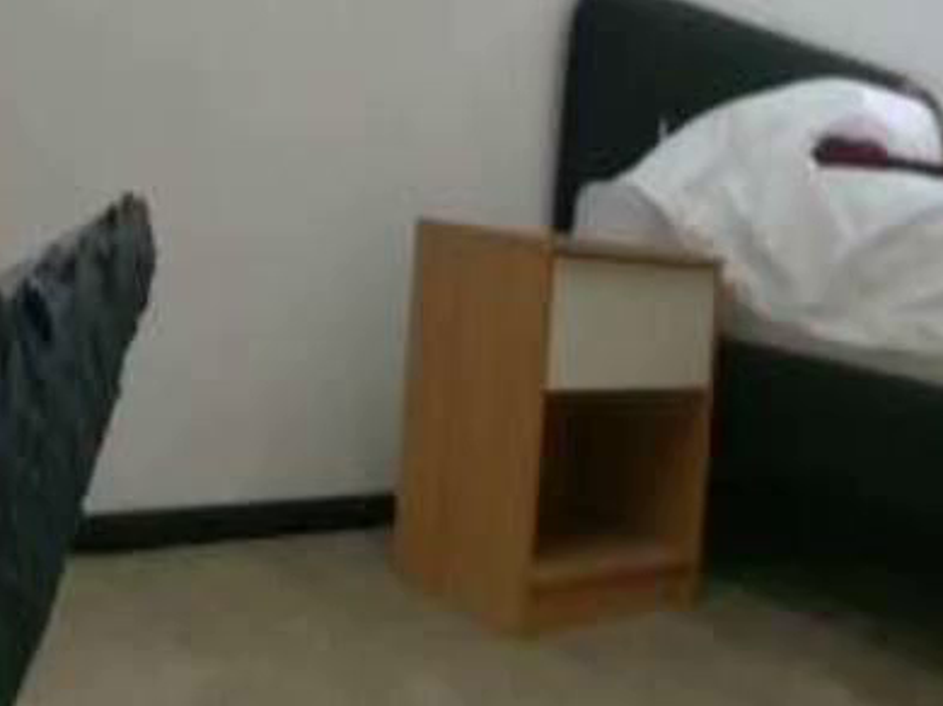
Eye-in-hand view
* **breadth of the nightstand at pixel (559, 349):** 48.9 cm
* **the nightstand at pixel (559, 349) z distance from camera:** 170.7 cm
